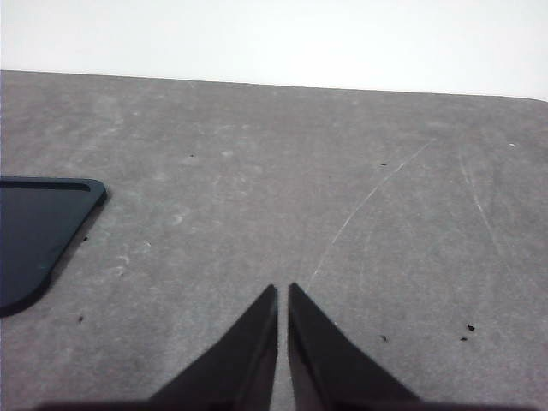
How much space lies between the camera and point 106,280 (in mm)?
282

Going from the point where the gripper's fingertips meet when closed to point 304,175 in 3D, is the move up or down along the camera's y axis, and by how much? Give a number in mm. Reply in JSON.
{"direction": "up", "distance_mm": 61}

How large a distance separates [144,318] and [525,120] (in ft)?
2.090

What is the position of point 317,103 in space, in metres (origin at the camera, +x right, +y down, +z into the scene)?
(0.060, -0.166, 0.633)

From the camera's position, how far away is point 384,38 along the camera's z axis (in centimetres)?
64.7

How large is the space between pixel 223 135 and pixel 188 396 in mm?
457

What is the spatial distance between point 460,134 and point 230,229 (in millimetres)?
387

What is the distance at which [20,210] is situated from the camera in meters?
0.337

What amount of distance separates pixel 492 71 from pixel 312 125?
363 millimetres

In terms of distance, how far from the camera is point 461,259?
1.063ft

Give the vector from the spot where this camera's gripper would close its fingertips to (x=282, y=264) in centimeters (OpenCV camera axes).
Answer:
(0.0, 1.8, 18.3)

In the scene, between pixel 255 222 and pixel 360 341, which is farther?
pixel 255 222

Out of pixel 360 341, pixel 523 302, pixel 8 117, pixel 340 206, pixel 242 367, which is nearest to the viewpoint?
pixel 242 367

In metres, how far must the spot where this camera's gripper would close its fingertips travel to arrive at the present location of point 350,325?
0.154

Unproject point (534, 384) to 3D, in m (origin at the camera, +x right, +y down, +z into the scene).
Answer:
(0.153, 0.108, 0.231)

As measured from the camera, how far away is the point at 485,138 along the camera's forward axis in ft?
1.792

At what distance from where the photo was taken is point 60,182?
369 millimetres

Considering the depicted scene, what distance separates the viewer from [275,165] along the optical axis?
443 millimetres

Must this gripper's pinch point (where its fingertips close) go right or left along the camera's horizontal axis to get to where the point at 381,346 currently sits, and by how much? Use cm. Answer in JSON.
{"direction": "right", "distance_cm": 6.3}

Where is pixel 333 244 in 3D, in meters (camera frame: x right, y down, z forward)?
(0.045, 0.035, 0.331)

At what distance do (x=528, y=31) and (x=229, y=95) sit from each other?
1.653 ft

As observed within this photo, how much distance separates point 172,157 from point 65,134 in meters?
0.146

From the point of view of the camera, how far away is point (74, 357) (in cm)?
22.9

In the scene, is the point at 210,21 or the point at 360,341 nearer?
the point at 360,341

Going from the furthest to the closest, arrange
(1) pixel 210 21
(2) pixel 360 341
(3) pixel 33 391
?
(1) pixel 210 21 > (2) pixel 360 341 > (3) pixel 33 391

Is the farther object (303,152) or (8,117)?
(8,117)

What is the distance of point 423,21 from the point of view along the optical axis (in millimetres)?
632
